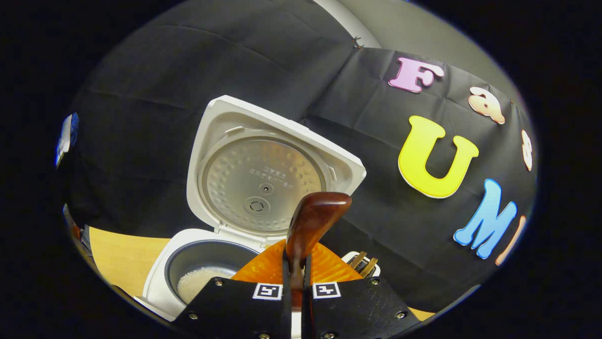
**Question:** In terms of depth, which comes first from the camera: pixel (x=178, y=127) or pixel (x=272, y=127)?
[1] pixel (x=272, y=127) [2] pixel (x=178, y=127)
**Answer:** [1] pixel (x=272, y=127)

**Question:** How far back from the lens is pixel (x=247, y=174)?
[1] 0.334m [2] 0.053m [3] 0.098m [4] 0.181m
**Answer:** [4] 0.181m

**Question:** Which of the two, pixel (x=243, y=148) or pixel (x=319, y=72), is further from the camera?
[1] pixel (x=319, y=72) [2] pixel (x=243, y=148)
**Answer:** [1] pixel (x=319, y=72)

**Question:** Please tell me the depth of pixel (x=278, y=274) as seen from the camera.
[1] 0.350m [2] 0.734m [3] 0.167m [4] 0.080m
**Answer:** [4] 0.080m

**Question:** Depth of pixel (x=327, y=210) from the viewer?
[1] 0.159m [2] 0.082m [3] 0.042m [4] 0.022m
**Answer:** [2] 0.082m

